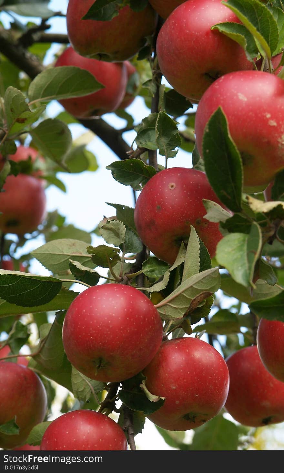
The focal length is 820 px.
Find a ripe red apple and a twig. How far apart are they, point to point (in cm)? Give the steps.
Ripe red apple: at (111, 332), depth ≈ 59.5 cm
Twig: at (129, 426), depth ≈ 64.5 cm
Difference across the image ≈ 8.1 cm
Depth difference = 64.5 - 59.5 = 5.0 cm
Total distance = sqrt(difference across the image^2 + depth difference^2) = sqrt(8.1^2 + 5.0^2) = 9.5 cm
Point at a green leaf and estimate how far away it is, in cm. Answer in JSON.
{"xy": [223, 162], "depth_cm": 54.3}
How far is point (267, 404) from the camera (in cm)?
83.5
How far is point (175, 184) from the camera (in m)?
0.642
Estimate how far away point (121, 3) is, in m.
0.753
